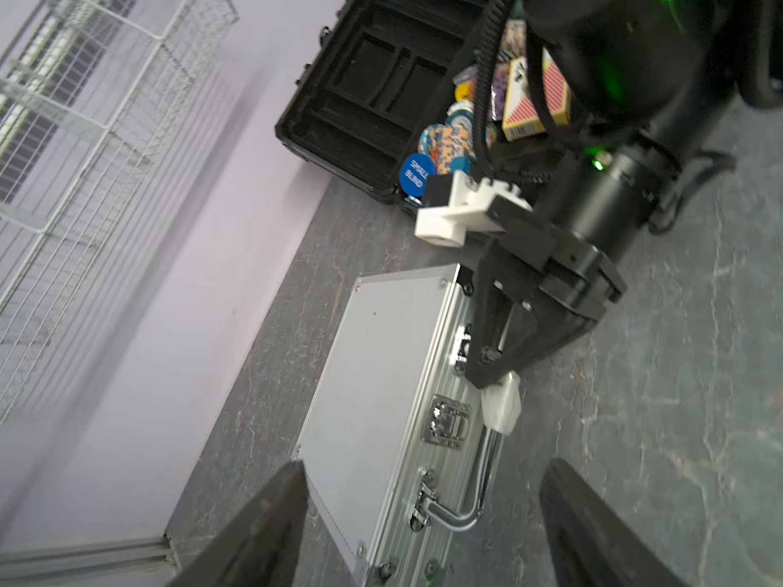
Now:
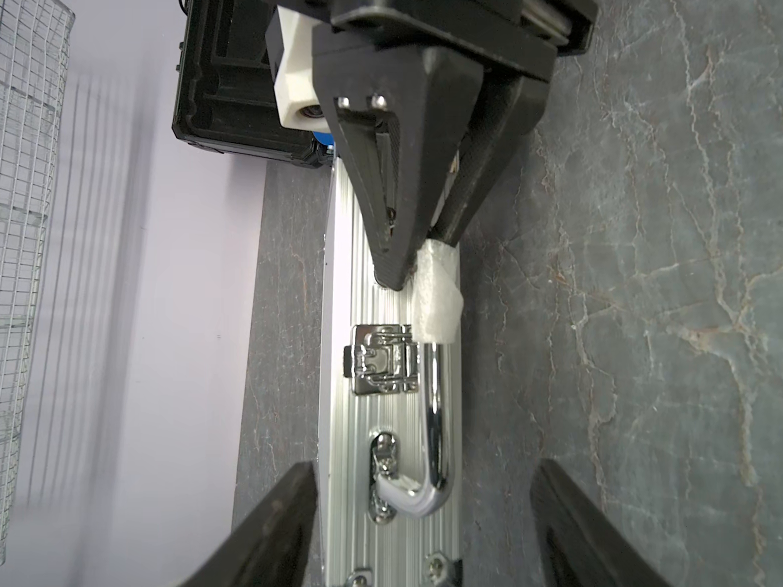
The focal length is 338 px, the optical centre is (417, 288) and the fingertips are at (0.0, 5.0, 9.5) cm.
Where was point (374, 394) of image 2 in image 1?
[432, 443]
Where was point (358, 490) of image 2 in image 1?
[406, 503]
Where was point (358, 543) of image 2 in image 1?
[396, 539]
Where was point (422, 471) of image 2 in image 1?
[454, 504]
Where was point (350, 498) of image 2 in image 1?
[400, 507]
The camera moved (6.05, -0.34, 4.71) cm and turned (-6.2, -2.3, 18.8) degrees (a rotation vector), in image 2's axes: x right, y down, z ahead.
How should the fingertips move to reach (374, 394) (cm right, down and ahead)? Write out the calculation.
Same point in image 1: (432, 443)
Lens distortion: small
With the camera's turn undone = (432, 443) rotated by (6.2, 2.3, -18.8) degrees = (486, 387)
Parallax in x = 486 − 374 = 112 px
Pixels from centre = 486 − 417 = 69 px
Depth = (focal length × move right − pixels from centre × move ahead) ÷ parallax = (338 × 6.05 − 69 × 4.71) ÷ 112 = (2044.9 − 324.99) ÷ 112 = 1719.91 ÷ 112 = 15.4 cm
Right of the camera ≈ -2.0 cm
Down from the camera ≈ 4.5 cm
Offset = (right, down, depth) − fingertips = (-2.0, 4.5, 15.4) − (0.0, 5.0, 9.5) = (-2.0, -0.5, 5.9) cm
Between the fingers? no
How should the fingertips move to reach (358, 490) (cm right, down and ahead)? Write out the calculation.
Same point in image 1: (406, 503)
Lens distortion: small
With the camera's turn undone = (406, 503) rotated by (6.2, 2.3, -18.8) degrees = (480, 446)
Parallax in x = 480 − 358 = 122 px
Pixels from centre = 480 − 417 = 63 px
Depth = (focal length × move right − pixels from centre × move ahead) ÷ parallax = (338 × 6.05 − 63 × 4.71) ÷ 122 = (2044.9 − 296.73) ÷ 122 = 1748.17 ÷ 122 = 14.3 cm
Right of the camera ≈ -2.5 cm
Down from the camera ≈ 8.0 cm
Offset = (right, down, depth) − fingertips = (-2.5, 8.0, 14.3) − (0.0, 5.0, 9.5) = (-2.5, 3.0, 4.8) cm
Between the fingers? no
